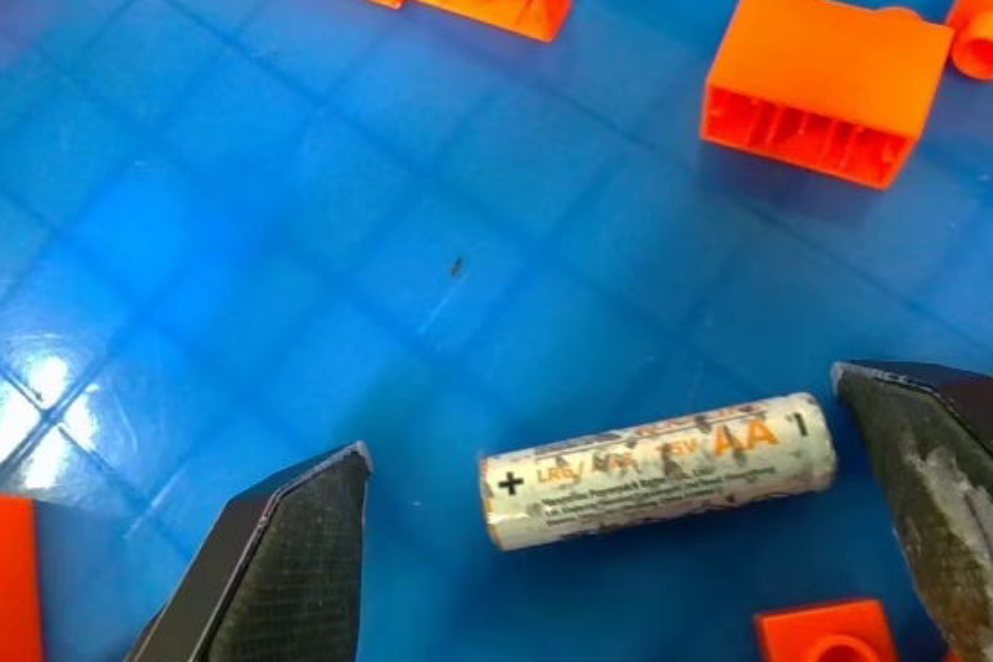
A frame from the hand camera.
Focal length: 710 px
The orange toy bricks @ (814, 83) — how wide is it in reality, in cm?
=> about 3cm
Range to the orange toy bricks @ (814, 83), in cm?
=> about 11cm
